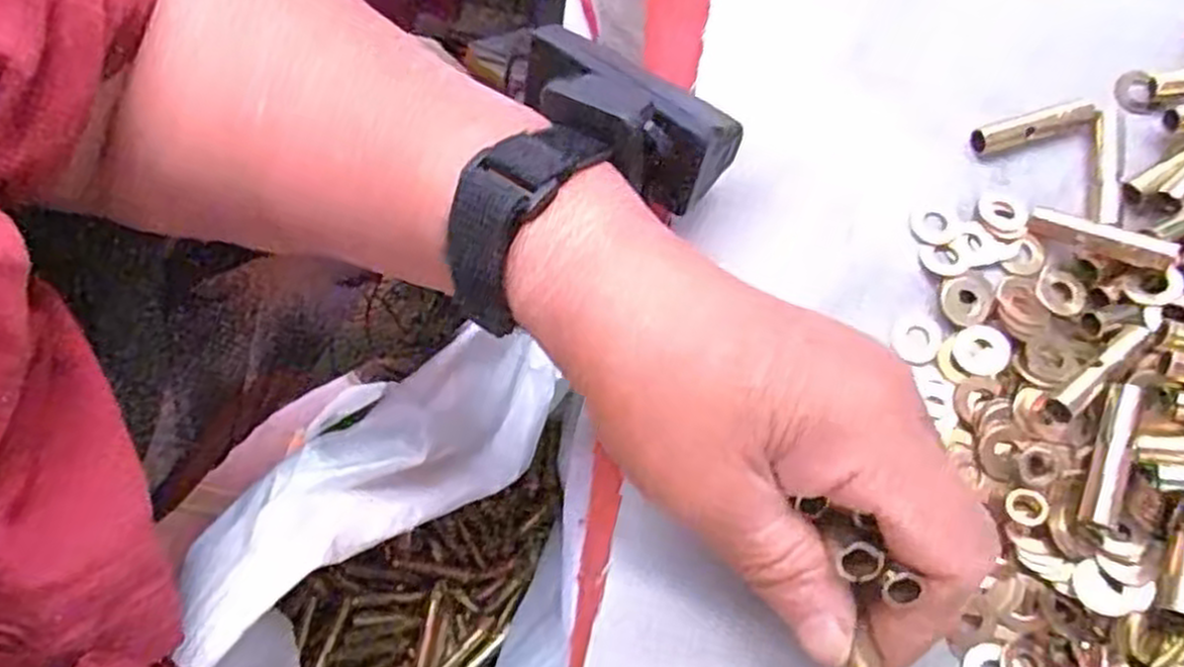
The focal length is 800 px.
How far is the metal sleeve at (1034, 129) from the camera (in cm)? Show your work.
Edge pixels: (970, 145), (1097, 109)
Physical size ≈ 4.7 cm
Apparent size = √((1097 - 970)² + (145 - 109)²) = 132 px
Depth = focal length · physical size / apparent size = 800 · 4.7 / 132 = 28.5 cm
